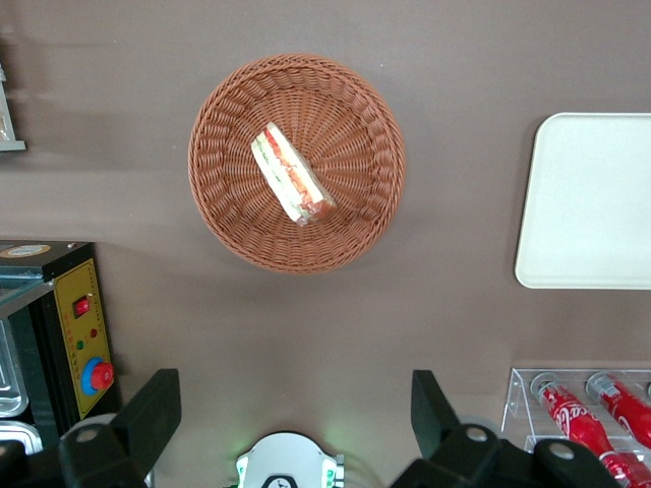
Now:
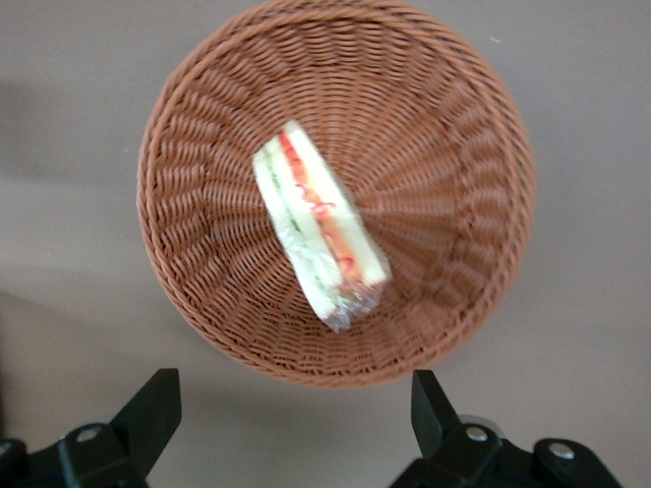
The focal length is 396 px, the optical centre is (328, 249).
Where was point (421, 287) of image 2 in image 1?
[355, 212]
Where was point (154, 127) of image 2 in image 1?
[196, 133]
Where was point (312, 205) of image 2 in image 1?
[285, 167]
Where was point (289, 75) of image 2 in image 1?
[266, 96]
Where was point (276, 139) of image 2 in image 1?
[262, 133]
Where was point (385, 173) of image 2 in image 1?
[326, 147]
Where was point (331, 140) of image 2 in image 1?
[293, 131]
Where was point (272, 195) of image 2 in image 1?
[263, 164]
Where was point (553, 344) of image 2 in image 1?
[439, 240]
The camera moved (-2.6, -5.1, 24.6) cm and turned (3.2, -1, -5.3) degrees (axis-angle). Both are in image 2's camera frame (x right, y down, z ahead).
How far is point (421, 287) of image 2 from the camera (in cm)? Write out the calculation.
Match in image 1: (355, 212)
Lens distortion: small
With the camera's turn undone = (355, 212) rotated by (-3.2, 1, 5.3) degrees = (364, 237)
Parallax in x = 364 - 421 = -57 px
Pixels from centre = 364 - 328 = 36 px
Depth = (focal length · move right - pixels from centre · move ahead) / parallax = (396 · (-2.6) - 36 · 24.6) / (-57) = (-1029.6 - 885.6) / (-57) = -1915.2 / (-57) = 33.6 cm
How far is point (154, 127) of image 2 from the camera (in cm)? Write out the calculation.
Match in image 1: (196, 133)
Lens distortion: small
With the camera's turn undone = (196, 133) rotated by (-3.2, 1, 5.3) degrees = (216, 146)
Parallax in x = 216 - 154 = 62 px
Pixels from centre = 216 - 328 = -112 px
Depth = (focal length · move right - pixels from centre · move ahead) / parallax = (396 · (-2.6) - (-112) · 24.6) / 62 = (-1029.6 - (-2755.2)) / 62 = 1725.6 / 62 = 27.8 cm
